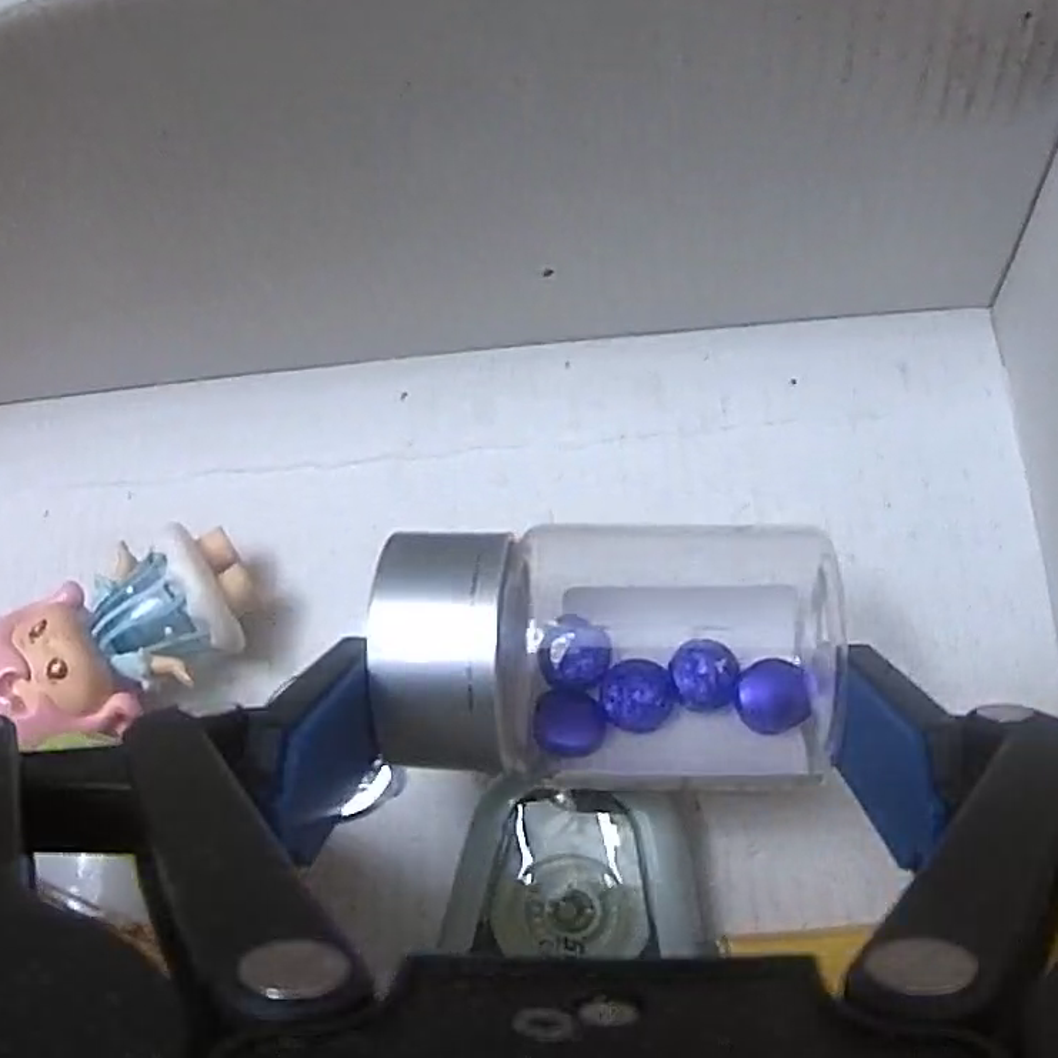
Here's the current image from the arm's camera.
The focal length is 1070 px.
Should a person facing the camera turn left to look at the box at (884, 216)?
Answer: yes
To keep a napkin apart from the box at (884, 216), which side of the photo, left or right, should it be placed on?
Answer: left
